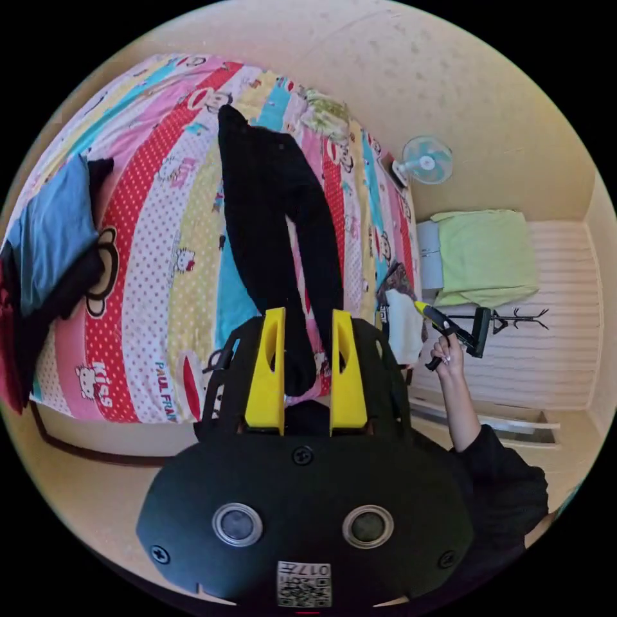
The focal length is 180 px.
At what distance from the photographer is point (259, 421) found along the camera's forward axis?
0.061 meters

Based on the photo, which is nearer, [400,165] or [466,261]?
[400,165]

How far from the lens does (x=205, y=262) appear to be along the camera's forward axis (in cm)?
30.6

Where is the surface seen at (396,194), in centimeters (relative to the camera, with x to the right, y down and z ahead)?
(45.9, -65.6, 80.3)

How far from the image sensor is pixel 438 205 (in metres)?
1.172

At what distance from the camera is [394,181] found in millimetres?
802

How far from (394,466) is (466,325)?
1897mm

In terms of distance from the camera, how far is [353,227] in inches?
22.65

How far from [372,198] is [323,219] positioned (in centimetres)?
39.2

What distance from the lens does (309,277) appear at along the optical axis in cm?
45.6

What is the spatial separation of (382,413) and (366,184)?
0.856 m

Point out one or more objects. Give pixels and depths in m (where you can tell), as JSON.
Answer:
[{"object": "striped cartoon bedspread", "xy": [148, 257]}, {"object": "green cloth", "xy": [489, 257]}, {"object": "black pants", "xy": [257, 205], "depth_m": 0.342}]

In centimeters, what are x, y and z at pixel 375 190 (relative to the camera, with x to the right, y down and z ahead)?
(27.9, -55.7, 67.8)

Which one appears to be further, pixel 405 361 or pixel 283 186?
pixel 405 361

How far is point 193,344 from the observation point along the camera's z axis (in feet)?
0.967

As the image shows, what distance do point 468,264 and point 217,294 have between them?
1.705 meters

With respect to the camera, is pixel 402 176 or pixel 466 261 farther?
pixel 466 261

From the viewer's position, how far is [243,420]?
62 mm
